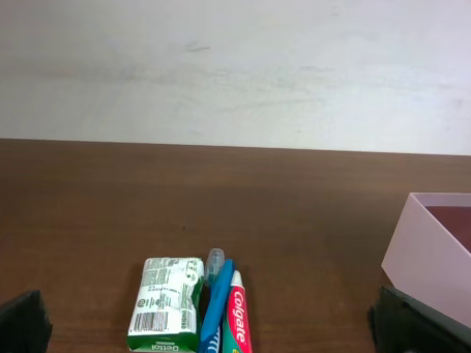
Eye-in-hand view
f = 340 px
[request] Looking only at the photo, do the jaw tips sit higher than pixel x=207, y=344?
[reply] Yes.
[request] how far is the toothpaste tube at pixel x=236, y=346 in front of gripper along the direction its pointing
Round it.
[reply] Close to 10 centimetres.
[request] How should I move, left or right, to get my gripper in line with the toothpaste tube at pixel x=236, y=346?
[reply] Right, judging by the image.
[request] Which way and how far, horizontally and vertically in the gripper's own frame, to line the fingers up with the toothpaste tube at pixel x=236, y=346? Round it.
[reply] It's 2 centimetres to the right and 14 centimetres down in the gripper's frame.
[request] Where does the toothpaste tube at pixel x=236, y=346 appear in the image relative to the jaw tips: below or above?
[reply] In the image, the toothpaste tube at pixel x=236, y=346 is below the jaw tips.
